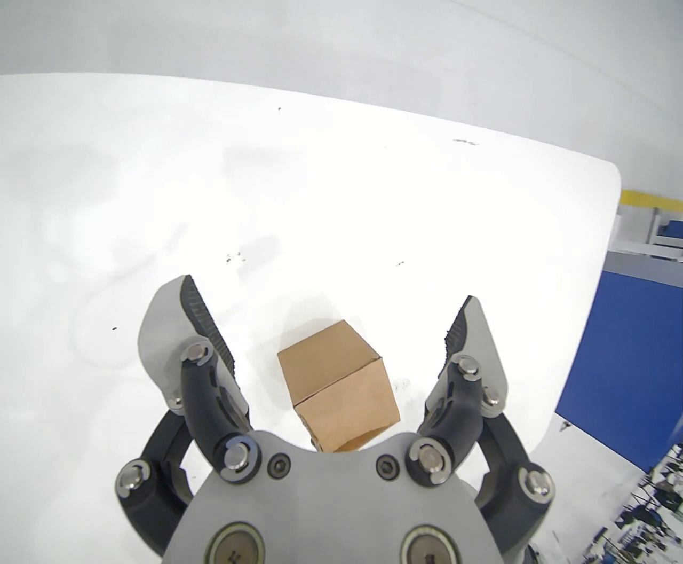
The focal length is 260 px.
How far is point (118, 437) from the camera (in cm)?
23.4
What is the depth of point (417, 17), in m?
0.227
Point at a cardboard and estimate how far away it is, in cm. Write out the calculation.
Location: (335, 376)
Opposite edges: (296, 411), (384, 366)
Span in the image = √((384 − 296)² + (411 − 366)²) = 99 px
Actual span ≈ 7.9 cm
Distance from the camera = focal length × actual span / span in the image = 260 × 7.9 / 99 = 20.7 cm
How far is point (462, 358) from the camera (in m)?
0.088
